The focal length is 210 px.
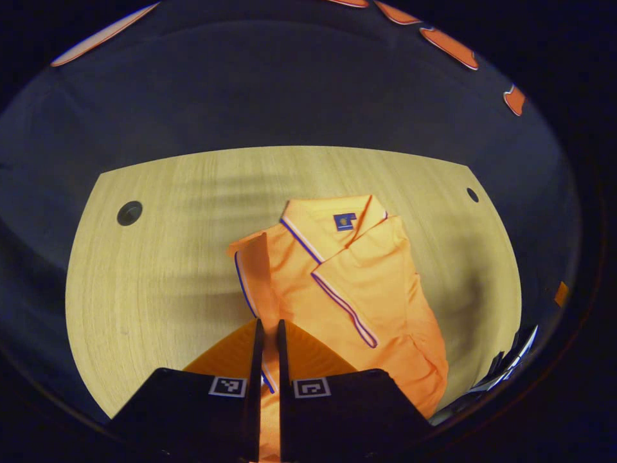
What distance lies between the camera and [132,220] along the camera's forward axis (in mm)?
269

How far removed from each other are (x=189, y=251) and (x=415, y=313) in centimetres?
36.9

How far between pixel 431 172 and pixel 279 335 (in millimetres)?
569

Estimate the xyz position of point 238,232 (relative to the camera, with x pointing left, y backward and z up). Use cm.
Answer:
(10.7, -30.1, -0.1)

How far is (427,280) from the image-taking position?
308mm

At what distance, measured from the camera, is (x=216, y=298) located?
0.796 ft

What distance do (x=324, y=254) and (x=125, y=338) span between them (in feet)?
1.123

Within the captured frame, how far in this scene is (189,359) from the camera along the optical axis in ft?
0.616

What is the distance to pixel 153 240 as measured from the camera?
10.34 inches

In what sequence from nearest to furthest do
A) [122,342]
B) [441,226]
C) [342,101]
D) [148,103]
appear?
[122,342]
[148,103]
[342,101]
[441,226]

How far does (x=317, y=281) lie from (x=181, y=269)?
197 mm

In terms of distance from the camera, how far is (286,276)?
27.2 centimetres

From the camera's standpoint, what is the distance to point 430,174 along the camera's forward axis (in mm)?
463

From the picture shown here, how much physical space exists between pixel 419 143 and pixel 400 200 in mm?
198

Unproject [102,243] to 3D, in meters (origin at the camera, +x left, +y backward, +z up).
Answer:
(0.365, -0.229, -0.023)

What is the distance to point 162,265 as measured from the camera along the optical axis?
0.810 ft

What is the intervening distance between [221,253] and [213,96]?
0.298 meters

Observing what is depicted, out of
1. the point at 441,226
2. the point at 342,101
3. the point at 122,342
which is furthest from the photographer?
the point at 441,226

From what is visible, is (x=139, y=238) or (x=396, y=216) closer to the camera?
(x=139, y=238)

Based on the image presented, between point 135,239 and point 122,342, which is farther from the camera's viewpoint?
point 135,239

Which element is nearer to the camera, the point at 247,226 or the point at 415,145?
the point at 247,226

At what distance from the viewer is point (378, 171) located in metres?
0.428

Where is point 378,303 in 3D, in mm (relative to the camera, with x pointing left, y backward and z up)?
(-105, -269, -114)
